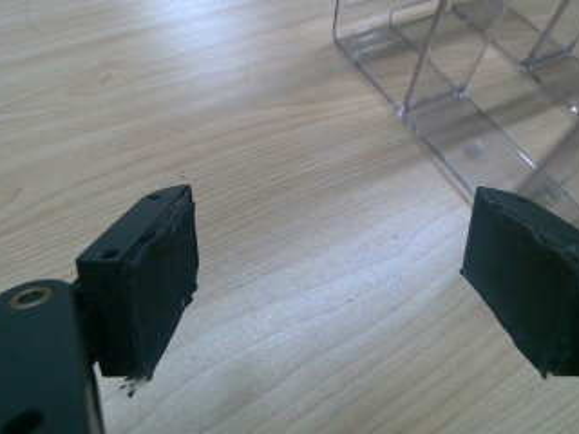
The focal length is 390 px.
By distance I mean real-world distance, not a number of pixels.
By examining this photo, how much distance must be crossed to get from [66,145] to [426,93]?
8.16 inches

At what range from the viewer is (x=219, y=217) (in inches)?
7.50

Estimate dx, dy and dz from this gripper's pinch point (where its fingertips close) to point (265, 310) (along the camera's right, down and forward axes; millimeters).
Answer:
(-20, 44, 60)

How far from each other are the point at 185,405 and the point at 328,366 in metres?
0.056

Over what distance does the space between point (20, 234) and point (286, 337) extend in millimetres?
131

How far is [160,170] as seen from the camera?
20.4cm

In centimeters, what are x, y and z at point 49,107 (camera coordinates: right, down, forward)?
(-13.4, -6.2, 22.6)

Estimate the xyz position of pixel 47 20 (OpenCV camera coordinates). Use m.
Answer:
(-0.159, -0.130, 0.265)

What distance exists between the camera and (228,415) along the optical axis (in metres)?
0.147

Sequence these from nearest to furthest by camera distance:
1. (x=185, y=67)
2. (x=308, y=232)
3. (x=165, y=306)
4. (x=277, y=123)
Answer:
(x=165, y=306) < (x=308, y=232) < (x=277, y=123) < (x=185, y=67)

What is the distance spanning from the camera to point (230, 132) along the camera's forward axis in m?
0.218

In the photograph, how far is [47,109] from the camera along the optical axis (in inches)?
8.86

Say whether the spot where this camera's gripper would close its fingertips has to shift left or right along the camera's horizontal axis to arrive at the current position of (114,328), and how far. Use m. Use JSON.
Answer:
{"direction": "left", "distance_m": 0.043}

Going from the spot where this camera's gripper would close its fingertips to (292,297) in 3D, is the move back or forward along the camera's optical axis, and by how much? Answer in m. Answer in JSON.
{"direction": "forward", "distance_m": 0.063}

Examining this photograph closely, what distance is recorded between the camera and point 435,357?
15.8 cm

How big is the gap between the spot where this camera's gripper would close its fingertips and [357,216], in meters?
0.088

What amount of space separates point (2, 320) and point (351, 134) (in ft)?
0.605

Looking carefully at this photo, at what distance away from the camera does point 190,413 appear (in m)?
0.148

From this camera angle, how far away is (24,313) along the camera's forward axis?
0.225 feet

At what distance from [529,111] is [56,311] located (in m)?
0.260

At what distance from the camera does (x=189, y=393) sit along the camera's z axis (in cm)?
15.1

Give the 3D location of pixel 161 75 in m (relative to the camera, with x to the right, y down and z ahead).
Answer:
(-0.077, -0.086, 0.241)

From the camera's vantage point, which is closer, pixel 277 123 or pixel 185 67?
pixel 277 123

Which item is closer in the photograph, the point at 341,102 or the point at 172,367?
the point at 172,367

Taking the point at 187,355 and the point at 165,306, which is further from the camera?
the point at 187,355

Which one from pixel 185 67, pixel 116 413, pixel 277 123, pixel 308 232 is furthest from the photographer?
pixel 185 67

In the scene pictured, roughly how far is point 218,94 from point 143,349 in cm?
18.4
